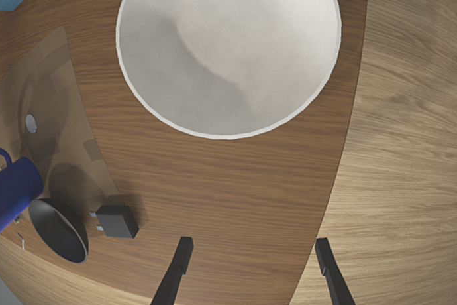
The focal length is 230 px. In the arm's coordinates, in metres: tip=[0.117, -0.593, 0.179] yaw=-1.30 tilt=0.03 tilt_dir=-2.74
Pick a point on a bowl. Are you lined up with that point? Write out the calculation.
Bowl: at (227, 60)
Spot straight below the gripper: (254, 180)
Gap right in the image ≈ -0.022 m
Gap up in the image ≈ 0.112 m
Image right, in the arm's axes = (cos(yaw), sin(yaw)) = (cos(-1.30), sin(-1.30)) = (0.267, -0.964)
Image up, in the arm's axes = (-sin(yaw), cos(yaw)) = (0.964, 0.267)
Move = gap right * image right + gap up * image up = -0.022 * (0.267, -0.964) + 0.112 * (0.964, 0.267) = (0.102, 0.051) m
Target = tip + move = (0.117, -0.593) + (0.102, 0.051) = (0.219, -0.542) m
Length of the move = sqrt(0.102^2 + 0.051^2) = 0.114 m
Lined up (within 0.02 m)? 0.114 >= 0.02, so no
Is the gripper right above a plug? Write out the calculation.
Plug: at (116, 221)
Spot straight below the gripper: (254, 180)
Gap right in the image ≈ -0.157 m
Gap up in the image ≈ -0.049 m
Image right, in the arm's axes = (cos(yaw), sin(yaw)) = (cos(-1.30), sin(-1.30)) = (0.267, -0.964)
Image up, in the arm's axes = (-sin(yaw), cos(yaw)) = (0.964, 0.267)
Move = gap right * image right + gap up * image up = -0.157 * (0.267, -0.964) + (-0.049) * (0.964, 0.267) = (-0.089, 0.138) m
Target = tip + move = (0.117, -0.593) + (-0.089, 0.138) = (0.028, -0.455) m
Length of the move = sqrt((-0.089)^2 + 0.138^2) = 0.164 m
Lined up (within 0.02 m)? 0.164 >= 0.02, so no
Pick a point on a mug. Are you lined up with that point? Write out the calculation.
Mug: at (7, 191)
Spot straight below the gripper: (254, 180)
Gap right in the image ≈ -0.306 m
Gap up in the image ≈ 0.005 m, ignoring height (the point only appears below the landing spot because of the viewpoint)
Image right, in the arm's axes = (cos(yaw), sin(yaw)) = (cos(-1.30), sin(-1.30)) = (0.267, -0.964)
Image up, in the arm's axes = (-sin(yaw), cos(yaw)) = (0.964, 0.267)
Move = gap right * image right + gap up * image up = -0.306 * (0.267, -0.964) + 0.005 * (0.964, 0.267) = (-0.077, 0.296) m
Target = tip + move = (0.117, -0.593) + (-0.077, 0.296) = (0.040, -0.297) m
Length of the move = sqrt((-0.077)^2 + 0.296^2) = 0.306 m
Lined up (within 0.02 m)? 0.306 >= 0.02, so no
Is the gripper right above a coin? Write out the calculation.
Coin: at (31, 123)
Spot straight below the gripper: (254, 180)
Gap right in the image ≈ -0.284 m
Gap up in the image ≈ 0.072 m
Image right, in the arm's axes = (cos(yaw), sin(yaw)) = (cos(-1.30), sin(-1.30)) = (0.267, -0.964)
Image up, in the arm's axes = (-sin(yaw), cos(yaw)) = (0.964, 0.267)
Move = gap right * image right + gap up * image up = -0.284 * (0.267, -0.964) + 0.072 * (0.964, 0.267) = (-0.006, 0.293) m
Target = tip + move = (0.117, -0.593) + (-0.006, 0.293) = (0.111, -0.300) m
Length of the move = sqrt((-0.006)^2 + 0.293^2) = 0.293 m
Lined up (within 0.02 m)? 0.293 >= 0.02, so no
